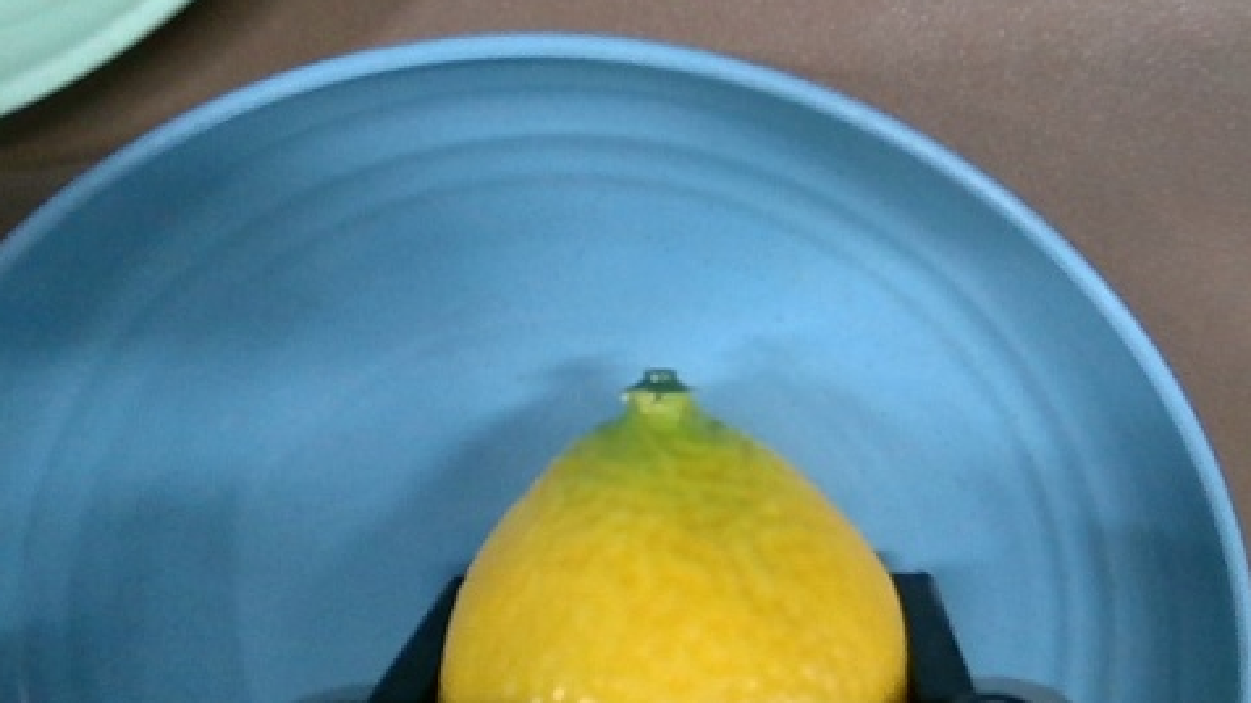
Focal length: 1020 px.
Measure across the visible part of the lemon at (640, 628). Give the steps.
Physical size ≈ 5.4 cm
Endpoints: (449, 628), (906, 628)
Size in the image = 906 − 449 = 457 px
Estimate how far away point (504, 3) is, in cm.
14.6
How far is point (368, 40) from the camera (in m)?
0.146
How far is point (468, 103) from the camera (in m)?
0.135
